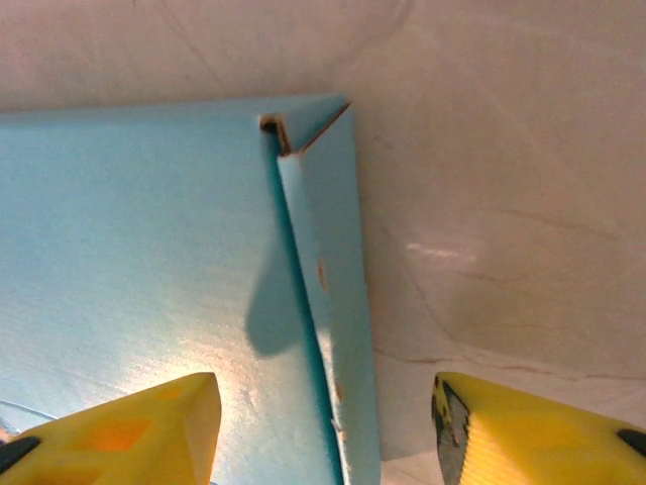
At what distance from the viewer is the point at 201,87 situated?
90mm

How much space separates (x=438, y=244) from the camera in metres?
0.088

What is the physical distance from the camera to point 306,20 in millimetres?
74

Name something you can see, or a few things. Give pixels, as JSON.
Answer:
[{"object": "box panel", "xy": [131, 254]}]

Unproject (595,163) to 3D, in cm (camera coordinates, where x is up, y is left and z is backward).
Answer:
(1.4, -4.8, -6.8)

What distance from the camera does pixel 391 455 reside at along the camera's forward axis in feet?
0.453

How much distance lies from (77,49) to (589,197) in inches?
4.73

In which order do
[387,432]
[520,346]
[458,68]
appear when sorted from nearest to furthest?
[458,68] < [520,346] < [387,432]

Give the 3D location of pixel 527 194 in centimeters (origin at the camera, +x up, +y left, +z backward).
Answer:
(0.9, -4.0, -7.5)

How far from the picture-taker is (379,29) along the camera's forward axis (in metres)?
0.070

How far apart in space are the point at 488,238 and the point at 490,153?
1.9 centimetres

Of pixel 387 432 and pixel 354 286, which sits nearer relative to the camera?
pixel 354 286

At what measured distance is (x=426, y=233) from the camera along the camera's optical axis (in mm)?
88

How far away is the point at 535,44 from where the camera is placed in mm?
62

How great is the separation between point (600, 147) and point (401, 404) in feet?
0.291

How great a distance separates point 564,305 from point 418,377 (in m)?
0.045

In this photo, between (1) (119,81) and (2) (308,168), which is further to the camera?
(1) (119,81)

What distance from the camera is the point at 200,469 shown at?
0.081m
